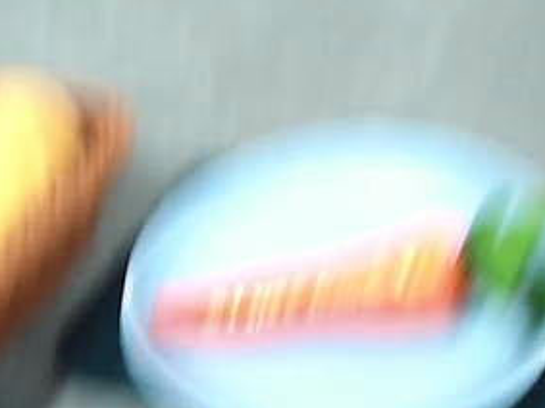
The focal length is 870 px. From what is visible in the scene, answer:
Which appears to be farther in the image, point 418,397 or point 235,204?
point 235,204

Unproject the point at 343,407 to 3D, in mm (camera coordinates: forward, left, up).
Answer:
(343, -29, -82)

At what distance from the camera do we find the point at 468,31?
588 millimetres

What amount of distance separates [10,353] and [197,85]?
0.238 meters

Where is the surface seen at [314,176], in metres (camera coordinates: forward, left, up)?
(0.444, -0.022, 0.014)

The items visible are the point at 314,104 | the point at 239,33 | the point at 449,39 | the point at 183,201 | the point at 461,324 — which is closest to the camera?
the point at 461,324

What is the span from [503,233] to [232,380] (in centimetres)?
12.7

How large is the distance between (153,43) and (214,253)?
0.850ft

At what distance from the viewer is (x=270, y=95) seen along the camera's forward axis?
55.8 cm

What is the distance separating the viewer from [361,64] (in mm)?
573

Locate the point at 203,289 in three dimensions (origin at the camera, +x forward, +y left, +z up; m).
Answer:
(0.377, 0.030, -0.037)

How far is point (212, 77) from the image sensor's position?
1.911 ft

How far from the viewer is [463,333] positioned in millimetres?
363

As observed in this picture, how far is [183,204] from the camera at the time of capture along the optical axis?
1.389ft

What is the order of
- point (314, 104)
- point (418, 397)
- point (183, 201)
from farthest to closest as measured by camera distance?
point (314, 104) > point (183, 201) > point (418, 397)

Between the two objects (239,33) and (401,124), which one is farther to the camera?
(239,33)

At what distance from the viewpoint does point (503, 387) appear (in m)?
0.311

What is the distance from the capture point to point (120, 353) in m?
0.387

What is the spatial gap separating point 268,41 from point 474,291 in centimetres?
30.1

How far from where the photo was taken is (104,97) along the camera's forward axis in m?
0.580

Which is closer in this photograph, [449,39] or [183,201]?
[183,201]

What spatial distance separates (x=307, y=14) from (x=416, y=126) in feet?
0.538

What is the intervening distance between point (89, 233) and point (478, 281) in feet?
0.660
